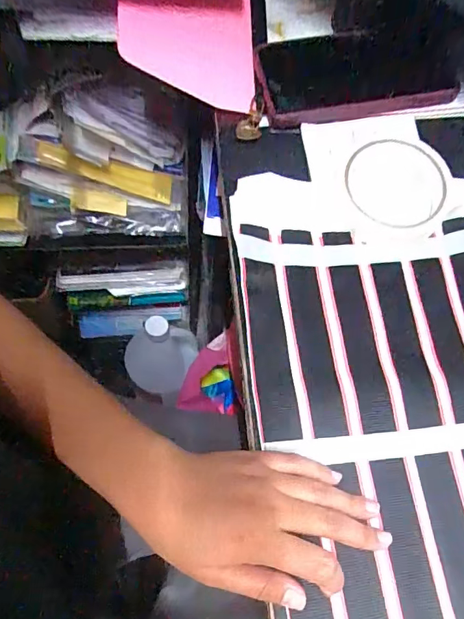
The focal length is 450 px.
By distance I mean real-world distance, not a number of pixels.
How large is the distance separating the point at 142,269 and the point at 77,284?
0.116 metres

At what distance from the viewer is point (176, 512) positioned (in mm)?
245

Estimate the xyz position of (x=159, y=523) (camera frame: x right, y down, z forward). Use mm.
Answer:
(-43, 127, 245)

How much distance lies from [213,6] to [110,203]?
28.9cm

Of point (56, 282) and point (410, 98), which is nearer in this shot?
point (410, 98)

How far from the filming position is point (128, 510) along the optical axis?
0.254m

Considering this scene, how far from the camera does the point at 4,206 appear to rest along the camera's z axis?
67.4 cm

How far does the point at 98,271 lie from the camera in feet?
2.709

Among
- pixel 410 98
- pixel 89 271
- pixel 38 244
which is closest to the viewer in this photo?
pixel 410 98

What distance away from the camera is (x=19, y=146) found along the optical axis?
0.627 metres

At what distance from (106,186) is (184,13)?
0.266m

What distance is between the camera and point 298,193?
0.380 m

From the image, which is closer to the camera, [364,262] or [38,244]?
[364,262]

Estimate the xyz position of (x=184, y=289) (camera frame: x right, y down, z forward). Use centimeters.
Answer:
(-8.6, -2.5, 85.8)

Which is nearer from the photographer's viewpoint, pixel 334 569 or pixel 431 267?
pixel 334 569

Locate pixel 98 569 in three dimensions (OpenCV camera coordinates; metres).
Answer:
(-0.103, 0.197, 0.309)

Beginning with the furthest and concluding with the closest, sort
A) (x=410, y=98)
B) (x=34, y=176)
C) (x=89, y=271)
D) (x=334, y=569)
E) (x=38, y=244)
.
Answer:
(x=89, y=271) > (x=38, y=244) > (x=34, y=176) > (x=410, y=98) > (x=334, y=569)

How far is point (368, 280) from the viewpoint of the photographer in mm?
366

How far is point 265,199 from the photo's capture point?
362 millimetres

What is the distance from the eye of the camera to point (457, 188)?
0.397m

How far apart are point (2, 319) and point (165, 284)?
52.7 centimetres

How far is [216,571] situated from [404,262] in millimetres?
275

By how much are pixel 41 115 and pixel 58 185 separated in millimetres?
75
